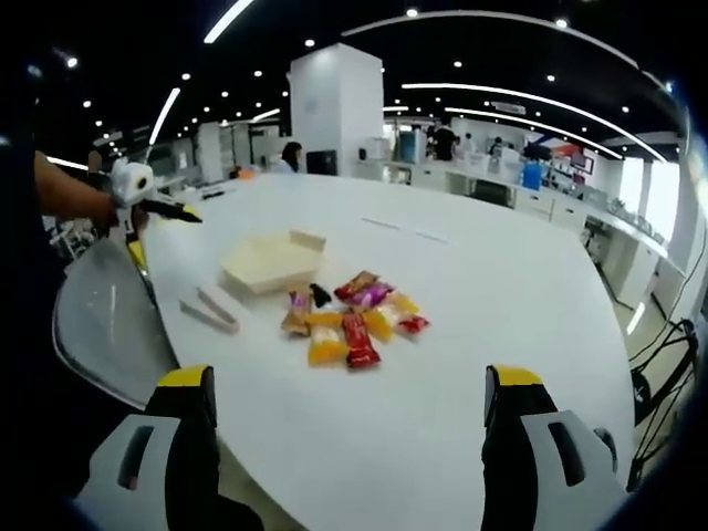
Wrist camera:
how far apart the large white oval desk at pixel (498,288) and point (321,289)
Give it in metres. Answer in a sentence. The actual distance between the large white oval desk at pixel (498,288) and point (321,289) is close to 0.32 m.
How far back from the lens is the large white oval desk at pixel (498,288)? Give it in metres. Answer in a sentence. The picture puts the large white oval desk at pixel (498,288) at a depth of 0.37 m.
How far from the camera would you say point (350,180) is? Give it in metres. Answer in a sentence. Seen from the camera, point (350,180) lies at a depth of 1.33 m.
